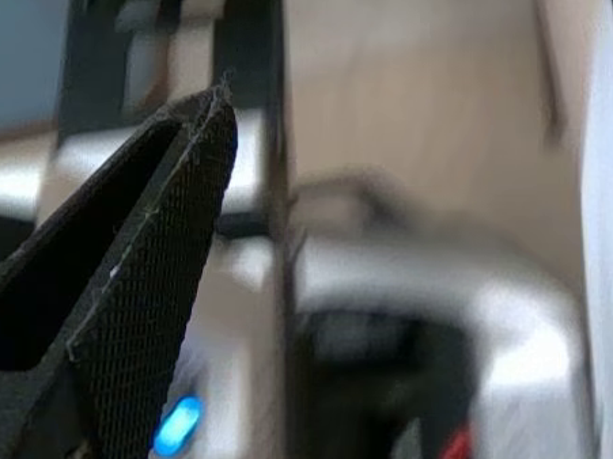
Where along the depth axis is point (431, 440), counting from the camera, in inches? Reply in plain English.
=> Measured from the camera, point (431, 440) is 33.1 in away.
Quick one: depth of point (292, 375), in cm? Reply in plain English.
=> Along the camera's viewing axis, point (292, 375) is 56.2 cm out.
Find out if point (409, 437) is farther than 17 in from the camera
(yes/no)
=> yes
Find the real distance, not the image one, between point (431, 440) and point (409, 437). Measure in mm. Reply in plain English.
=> The segment joining point (431, 440) and point (409, 437) has a length of 25 mm.
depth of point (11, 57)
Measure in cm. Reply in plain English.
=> Point (11, 57) sits 125.5 cm from the camera.
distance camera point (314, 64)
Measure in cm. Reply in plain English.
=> In camera coordinates, point (314, 64) has a depth of 134.4 cm.
